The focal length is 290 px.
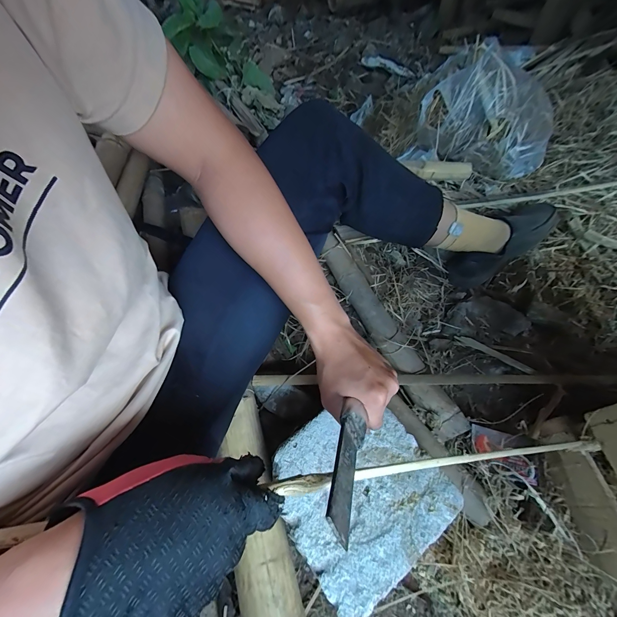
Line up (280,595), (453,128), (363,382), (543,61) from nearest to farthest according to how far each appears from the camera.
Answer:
1. (363,382)
2. (280,595)
3. (453,128)
4. (543,61)

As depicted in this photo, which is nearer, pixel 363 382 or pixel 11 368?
pixel 11 368

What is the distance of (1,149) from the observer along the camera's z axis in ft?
0.543

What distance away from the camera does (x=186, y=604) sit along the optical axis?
0.172 meters

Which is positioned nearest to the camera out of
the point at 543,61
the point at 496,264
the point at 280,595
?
the point at 280,595

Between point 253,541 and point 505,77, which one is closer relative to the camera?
point 253,541

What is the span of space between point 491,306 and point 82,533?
0.672 metres

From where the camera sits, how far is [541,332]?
1.841 feet

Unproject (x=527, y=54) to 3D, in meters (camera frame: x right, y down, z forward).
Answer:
(0.746, -0.864, 0.997)

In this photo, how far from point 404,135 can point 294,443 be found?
849 millimetres

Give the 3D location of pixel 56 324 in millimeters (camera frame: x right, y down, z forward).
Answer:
(-162, 10, 188)

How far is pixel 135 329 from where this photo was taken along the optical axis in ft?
0.880

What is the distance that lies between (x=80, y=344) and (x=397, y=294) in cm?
52.3

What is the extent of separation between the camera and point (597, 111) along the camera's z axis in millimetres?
777

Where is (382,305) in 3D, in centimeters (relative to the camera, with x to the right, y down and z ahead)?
(14.3, -0.6, 56.4)

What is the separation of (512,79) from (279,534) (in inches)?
37.72

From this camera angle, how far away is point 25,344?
178 mm

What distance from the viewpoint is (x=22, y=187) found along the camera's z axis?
0.579ft

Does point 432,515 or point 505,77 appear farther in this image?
point 505,77

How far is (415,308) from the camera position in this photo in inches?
22.99

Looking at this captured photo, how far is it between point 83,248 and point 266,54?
1.381 meters

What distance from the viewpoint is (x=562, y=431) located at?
41.2 centimetres

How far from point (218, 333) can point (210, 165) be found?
0.585ft
